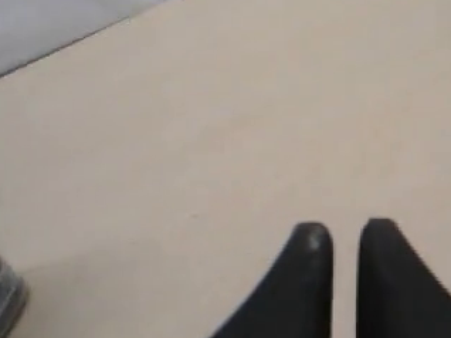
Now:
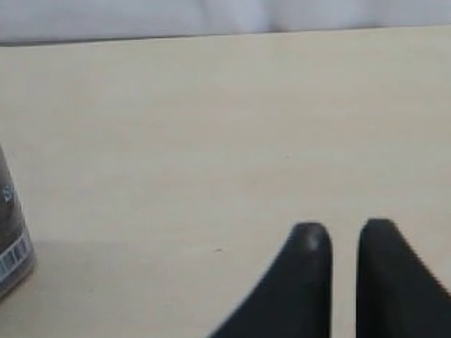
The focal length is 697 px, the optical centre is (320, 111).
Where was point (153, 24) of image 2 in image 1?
[62, 31]
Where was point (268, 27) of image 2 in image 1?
out of view
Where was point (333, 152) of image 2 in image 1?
[265, 80]
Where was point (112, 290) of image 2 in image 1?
[103, 284]
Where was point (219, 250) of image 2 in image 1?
[187, 210]
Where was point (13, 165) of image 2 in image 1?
out of view
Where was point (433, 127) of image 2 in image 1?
[348, 18]
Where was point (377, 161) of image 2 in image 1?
[306, 70]
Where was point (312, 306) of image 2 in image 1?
on the gripper
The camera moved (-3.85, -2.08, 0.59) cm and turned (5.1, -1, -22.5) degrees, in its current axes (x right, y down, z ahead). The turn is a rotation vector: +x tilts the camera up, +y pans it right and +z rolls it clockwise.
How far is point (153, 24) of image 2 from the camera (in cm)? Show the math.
Match in image 1: (62, 31)
Lens distortion: small
Corrected for the turn = (62, 31) rotated by (-5.1, 1, 22.5) degrees = (116, 4)
Parallax in x = 116 − 153 = -37 px
Pixels from centre = 116 − 320 = -204 px
Depth = (focal length × move right − pixels from centre × move ahead) / parallax = (697 × (-3.85) − (-204) × 0.59) / (-37) = (-2683.45 − (-120.36)) / (-37) = -2563.09 / (-37) = 69.3 cm
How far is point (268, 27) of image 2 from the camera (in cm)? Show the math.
Match in image 1: out of view, so can't triangulate
Depth ≈ 68.8 cm
